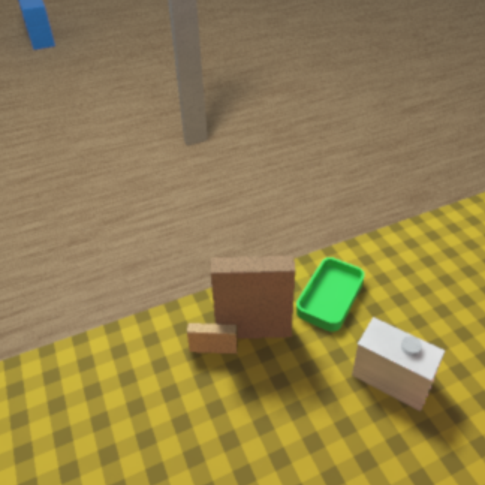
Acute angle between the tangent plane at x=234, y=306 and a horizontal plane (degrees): 90
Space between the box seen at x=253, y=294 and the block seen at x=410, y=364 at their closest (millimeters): 78
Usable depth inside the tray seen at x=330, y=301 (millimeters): 13
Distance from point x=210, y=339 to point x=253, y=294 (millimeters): 72
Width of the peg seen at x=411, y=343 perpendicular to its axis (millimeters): 19
